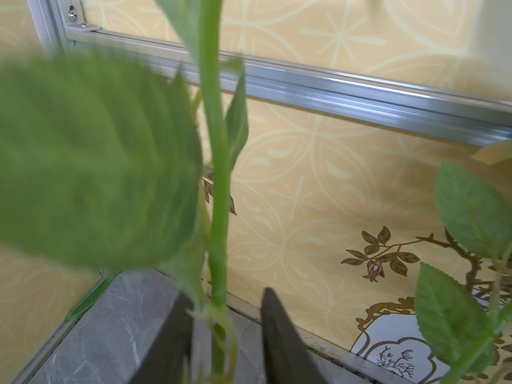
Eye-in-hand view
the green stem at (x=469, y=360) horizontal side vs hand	right
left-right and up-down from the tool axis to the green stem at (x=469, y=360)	right by 0.131m, then down by 0.064m
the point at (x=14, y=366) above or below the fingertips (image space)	below
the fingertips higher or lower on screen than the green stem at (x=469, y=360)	higher
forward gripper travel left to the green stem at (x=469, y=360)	0.012m
